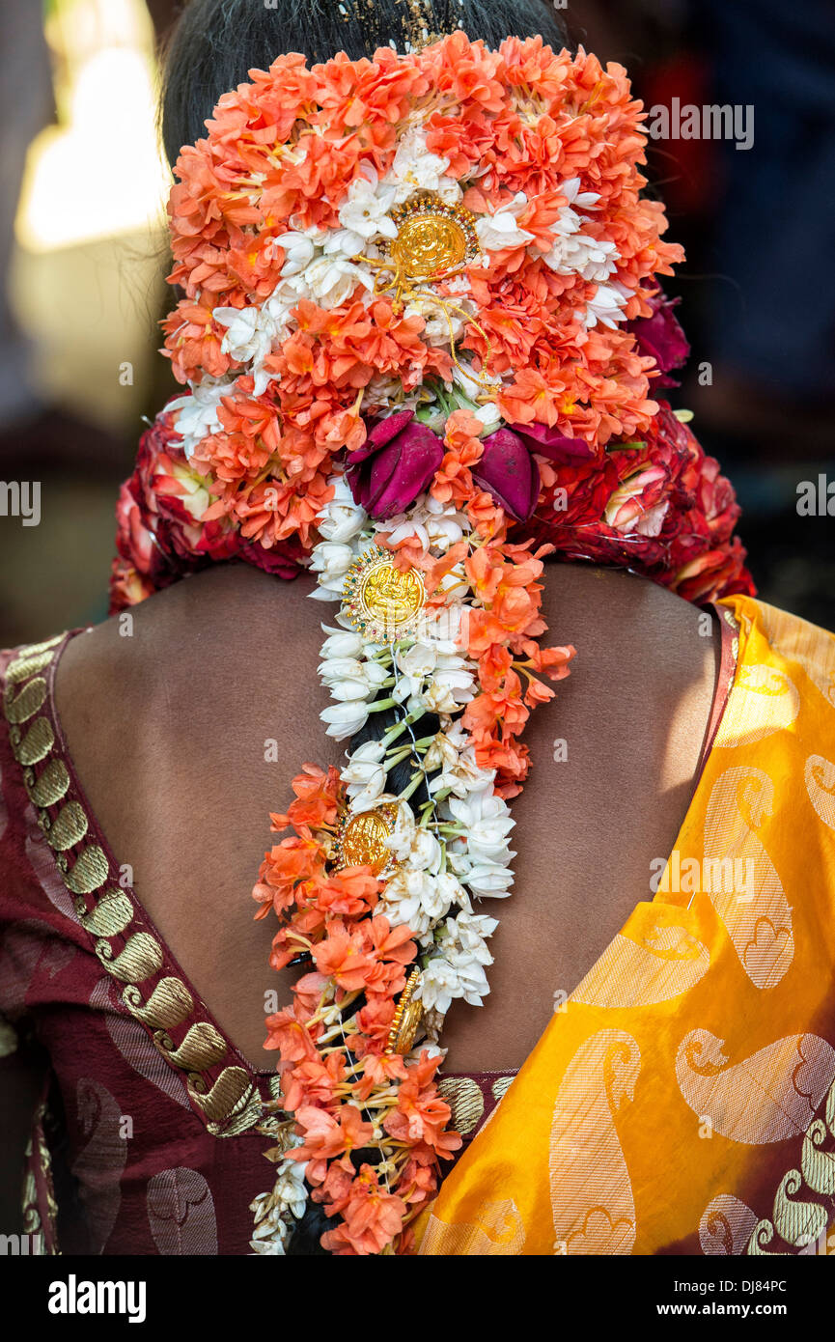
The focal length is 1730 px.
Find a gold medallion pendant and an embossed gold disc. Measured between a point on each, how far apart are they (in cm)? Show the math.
Gold medallion pendant: pixel (381, 596), depth ~ 71.2 cm
Embossed gold disc: pixel (432, 237), depth ~ 71.8 cm
Difference in the image plane ~ 15.1 cm
Depth difference = 71.8 - 71.2 = 0.6 cm
Straight-line distance = sqrt(difference in the image plane**2 + depth difference**2) = sqrt(15.1**2 + 0.6**2) = 15.1 cm
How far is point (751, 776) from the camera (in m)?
0.705
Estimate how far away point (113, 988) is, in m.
0.727
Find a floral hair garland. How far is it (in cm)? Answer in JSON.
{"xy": [422, 512], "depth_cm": 72.0}
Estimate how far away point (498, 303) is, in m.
0.721
